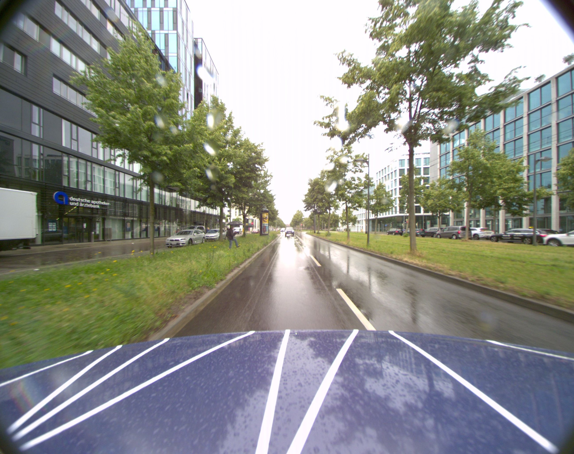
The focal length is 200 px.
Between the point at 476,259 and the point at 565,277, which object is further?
the point at 476,259

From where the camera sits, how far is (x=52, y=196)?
17.3 metres

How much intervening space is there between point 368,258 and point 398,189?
75.0 metres

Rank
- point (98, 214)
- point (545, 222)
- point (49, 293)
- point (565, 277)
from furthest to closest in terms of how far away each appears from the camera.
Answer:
point (545, 222), point (98, 214), point (565, 277), point (49, 293)

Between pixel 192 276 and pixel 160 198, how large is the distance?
30.7 metres

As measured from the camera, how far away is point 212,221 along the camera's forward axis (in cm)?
4893

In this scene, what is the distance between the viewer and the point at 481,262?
881cm

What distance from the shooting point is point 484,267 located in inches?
314

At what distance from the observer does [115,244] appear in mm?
19063

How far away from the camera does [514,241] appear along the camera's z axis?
19218mm

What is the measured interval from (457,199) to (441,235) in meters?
13.6

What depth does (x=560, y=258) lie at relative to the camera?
986 cm

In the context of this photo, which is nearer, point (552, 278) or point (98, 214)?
point (552, 278)

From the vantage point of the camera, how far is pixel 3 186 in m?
13.5

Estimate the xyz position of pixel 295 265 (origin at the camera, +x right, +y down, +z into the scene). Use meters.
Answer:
(0.34, 1.65, 9.27)

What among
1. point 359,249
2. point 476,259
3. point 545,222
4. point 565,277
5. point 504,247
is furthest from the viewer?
point 545,222

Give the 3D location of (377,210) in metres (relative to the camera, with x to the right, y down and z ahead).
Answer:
(16.34, -3.51, 36.79)

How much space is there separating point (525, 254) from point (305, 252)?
12904 millimetres

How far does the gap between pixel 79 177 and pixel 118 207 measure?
16.9 feet

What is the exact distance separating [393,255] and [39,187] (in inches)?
1007

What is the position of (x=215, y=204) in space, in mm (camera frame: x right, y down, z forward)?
(-5361, -1830, 14867)

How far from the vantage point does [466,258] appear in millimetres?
10108

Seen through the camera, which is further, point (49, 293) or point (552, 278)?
point (552, 278)
